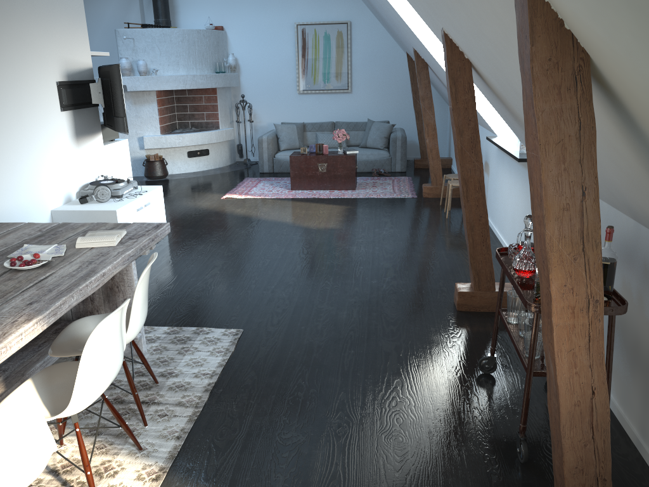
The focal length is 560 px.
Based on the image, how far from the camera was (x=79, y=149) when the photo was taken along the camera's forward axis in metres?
5.42

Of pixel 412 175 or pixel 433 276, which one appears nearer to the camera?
pixel 433 276

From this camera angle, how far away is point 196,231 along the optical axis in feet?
19.8

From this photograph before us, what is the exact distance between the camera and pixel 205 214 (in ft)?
22.2

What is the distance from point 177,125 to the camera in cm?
998

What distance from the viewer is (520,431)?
2.41 metres

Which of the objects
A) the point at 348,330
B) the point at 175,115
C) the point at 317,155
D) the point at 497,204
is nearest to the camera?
the point at 348,330

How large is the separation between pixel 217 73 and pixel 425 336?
735 cm

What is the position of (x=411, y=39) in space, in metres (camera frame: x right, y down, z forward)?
(0.97, -2.27, 6.27)

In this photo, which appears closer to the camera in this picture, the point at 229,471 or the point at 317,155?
the point at 229,471

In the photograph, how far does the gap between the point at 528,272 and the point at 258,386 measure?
1525 mm

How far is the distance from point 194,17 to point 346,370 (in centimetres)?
858

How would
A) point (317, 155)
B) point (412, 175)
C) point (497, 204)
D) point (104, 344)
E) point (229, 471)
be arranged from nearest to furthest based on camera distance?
point (104, 344), point (229, 471), point (497, 204), point (317, 155), point (412, 175)

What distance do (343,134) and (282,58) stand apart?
295 cm

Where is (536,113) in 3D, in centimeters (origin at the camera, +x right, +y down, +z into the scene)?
(57, -35, 151)

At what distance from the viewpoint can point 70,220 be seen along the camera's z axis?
4.97 meters

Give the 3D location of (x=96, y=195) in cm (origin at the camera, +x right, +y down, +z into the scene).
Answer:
(-208, -44, 513)

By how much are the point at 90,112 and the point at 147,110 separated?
144 inches

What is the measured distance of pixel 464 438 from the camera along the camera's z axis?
2594mm

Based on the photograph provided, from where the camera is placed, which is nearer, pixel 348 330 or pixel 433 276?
pixel 348 330

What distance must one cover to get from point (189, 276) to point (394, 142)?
16.9ft

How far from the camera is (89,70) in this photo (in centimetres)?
560

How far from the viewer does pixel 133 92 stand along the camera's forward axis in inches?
356
